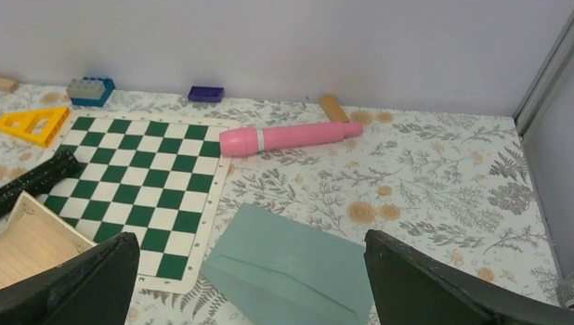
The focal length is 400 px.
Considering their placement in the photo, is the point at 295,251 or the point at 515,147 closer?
the point at 295,251

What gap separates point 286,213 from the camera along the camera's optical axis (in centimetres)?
58.5

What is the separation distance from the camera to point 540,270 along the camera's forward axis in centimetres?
52.4

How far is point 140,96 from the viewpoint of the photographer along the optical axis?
0.774m

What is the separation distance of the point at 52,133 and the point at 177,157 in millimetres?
248

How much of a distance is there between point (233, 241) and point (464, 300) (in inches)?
19.19

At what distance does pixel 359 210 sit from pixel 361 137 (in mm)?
150

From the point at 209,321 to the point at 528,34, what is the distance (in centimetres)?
60.1

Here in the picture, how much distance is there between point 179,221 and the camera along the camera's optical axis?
0.574m

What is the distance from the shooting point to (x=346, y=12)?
626 millimetres

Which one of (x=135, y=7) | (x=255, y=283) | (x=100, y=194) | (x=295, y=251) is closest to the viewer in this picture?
(x=255, y=283)

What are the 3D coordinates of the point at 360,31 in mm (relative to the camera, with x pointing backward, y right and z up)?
(-646, 112, 202)

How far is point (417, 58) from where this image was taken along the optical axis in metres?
0.670

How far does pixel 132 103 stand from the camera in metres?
0.759

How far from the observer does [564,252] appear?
0.580 meters

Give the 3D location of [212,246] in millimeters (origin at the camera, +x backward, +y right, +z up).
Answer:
(-548, -105, -117)

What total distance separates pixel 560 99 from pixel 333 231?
0.398 meters

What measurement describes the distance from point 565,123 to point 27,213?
80.5cm

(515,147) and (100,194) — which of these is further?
(515,147)

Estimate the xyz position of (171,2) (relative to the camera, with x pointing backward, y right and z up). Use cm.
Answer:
(-64.7, -18.7, 25.6)

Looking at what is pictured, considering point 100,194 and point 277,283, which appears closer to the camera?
point 277,283

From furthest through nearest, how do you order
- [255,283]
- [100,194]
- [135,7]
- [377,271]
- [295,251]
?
[135,7] → [100,194] → [295,251] → [255,283] → [377,271]

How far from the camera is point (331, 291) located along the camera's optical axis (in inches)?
19.79
